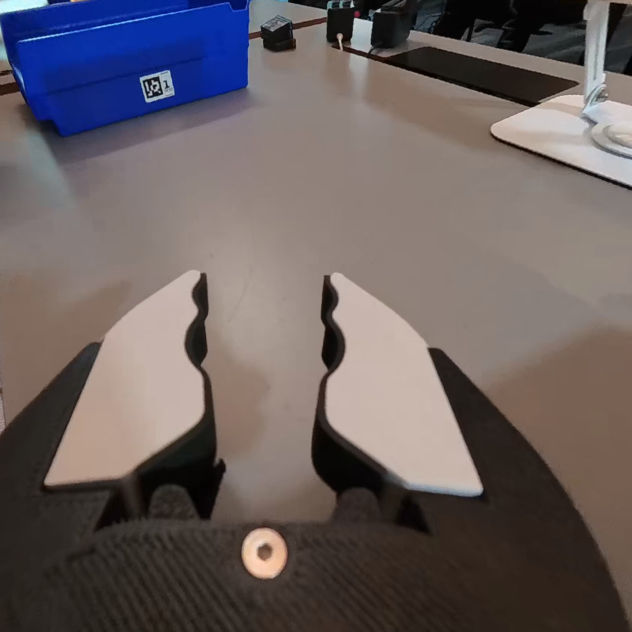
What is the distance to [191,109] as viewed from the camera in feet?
1.519

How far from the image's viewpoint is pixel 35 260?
266 millimetres

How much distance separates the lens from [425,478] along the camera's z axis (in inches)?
2.72

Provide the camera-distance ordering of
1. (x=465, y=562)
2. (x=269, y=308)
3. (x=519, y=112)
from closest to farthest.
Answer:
1. (x=465, y=562)
2. (x=269, y=308)
3. (x=519, y=112)

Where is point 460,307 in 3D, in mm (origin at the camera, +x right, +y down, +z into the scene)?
(89, -7, 250)

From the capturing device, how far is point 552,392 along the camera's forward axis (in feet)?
0.701

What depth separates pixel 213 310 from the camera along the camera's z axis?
0.240 meters

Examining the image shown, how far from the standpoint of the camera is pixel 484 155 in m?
0.383

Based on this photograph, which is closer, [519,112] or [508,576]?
[508,576]

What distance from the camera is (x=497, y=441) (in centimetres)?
7.8

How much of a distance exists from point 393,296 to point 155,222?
0.207m

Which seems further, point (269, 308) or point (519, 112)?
point (519, 112)

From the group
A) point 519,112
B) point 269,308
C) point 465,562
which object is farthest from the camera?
point 519,112

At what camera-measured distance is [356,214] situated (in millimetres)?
315

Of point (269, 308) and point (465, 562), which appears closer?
point (465, 562)

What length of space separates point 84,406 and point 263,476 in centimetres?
12.1

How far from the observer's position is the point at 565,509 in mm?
68

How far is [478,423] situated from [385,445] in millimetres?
21

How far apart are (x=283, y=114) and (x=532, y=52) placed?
3.163 metres

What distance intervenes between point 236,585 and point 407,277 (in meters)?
0.238

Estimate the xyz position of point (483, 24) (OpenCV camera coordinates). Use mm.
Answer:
(964, -1727, 2239)

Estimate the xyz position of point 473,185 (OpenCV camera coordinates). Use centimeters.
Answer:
(13.7, -11.9, 34.6)

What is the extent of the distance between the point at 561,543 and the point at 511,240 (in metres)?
0.271
